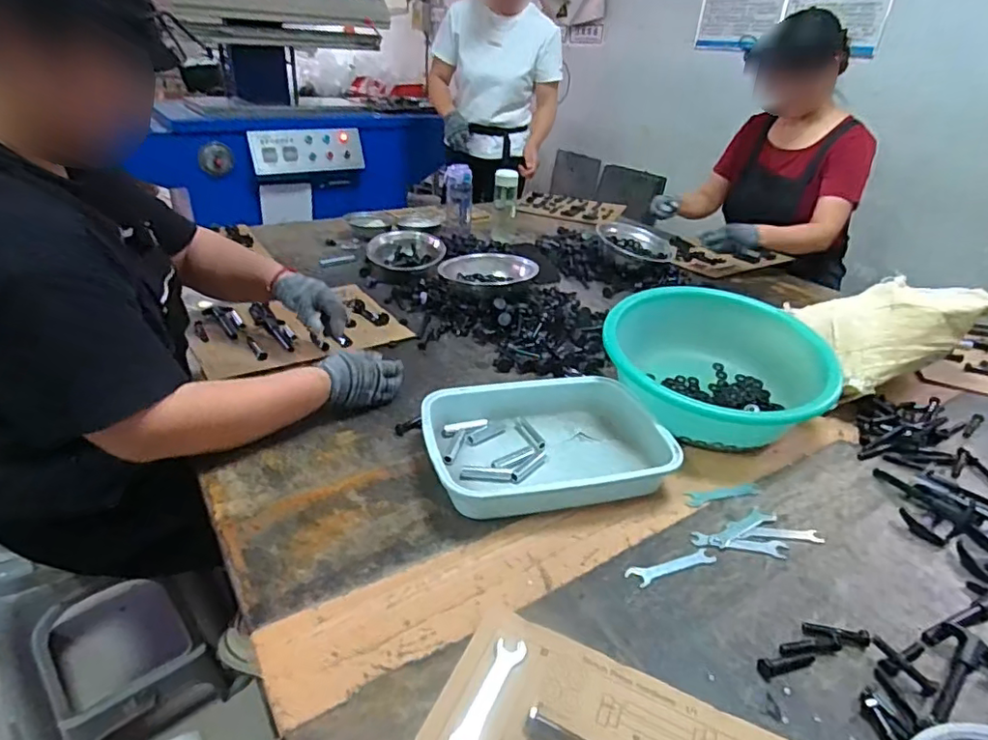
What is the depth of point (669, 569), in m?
0.65
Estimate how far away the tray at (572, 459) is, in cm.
79.4
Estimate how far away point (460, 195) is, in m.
1.63
